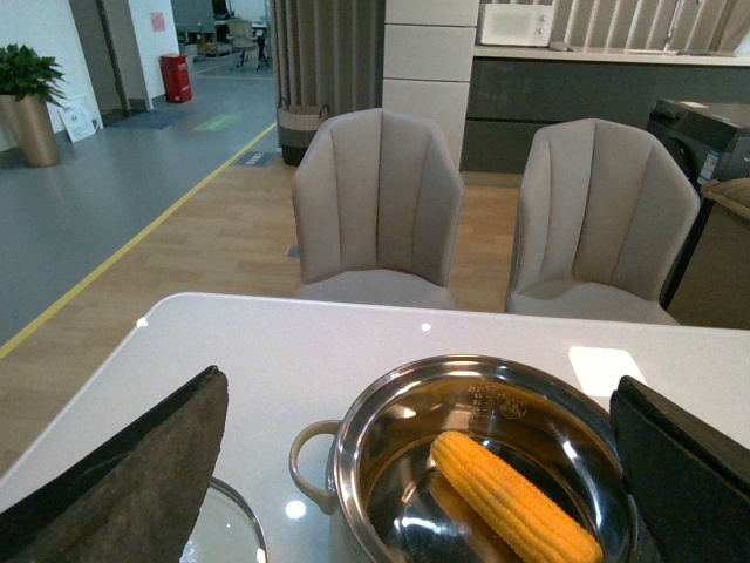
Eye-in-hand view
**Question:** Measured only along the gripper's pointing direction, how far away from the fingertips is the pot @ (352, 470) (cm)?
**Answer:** That'd be 16.1 cm.

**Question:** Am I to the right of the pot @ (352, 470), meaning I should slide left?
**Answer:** yep

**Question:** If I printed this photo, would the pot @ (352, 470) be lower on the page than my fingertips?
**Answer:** Yep.

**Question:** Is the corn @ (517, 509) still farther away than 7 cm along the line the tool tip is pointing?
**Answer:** yep

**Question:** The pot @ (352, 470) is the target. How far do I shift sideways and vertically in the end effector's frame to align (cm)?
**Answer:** In the gripper's frame, pointing the fingers straight at the pot @ (352, 470) calls for a shift of 2.5 cm left and 22.8 cm down.

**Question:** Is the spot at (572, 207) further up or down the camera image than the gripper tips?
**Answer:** In the camera image, the spot at (572, 207) appears further up.

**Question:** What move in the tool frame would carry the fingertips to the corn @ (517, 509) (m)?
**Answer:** You'd move 0.107 m right, 0.274 m down and 0.159 m forward.

